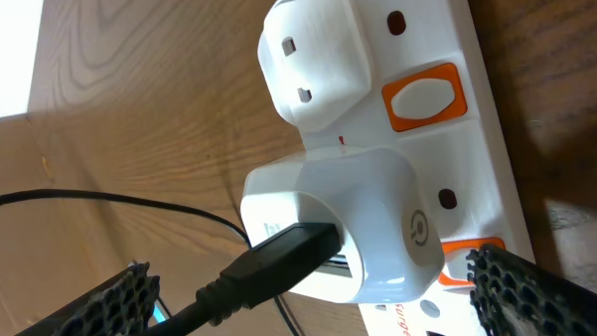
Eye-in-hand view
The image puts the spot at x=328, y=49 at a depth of 10.6 cm.
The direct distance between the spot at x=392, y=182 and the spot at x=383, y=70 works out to 3.7 cm.
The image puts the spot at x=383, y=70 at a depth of 9.8 cm.
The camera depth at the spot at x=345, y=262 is 9.2 cm.
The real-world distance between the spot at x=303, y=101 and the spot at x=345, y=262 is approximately 6.2 cm.
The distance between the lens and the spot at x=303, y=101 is 12.3 cm.
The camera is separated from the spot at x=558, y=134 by 9.4 cm.
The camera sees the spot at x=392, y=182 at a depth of 8.3 cm.
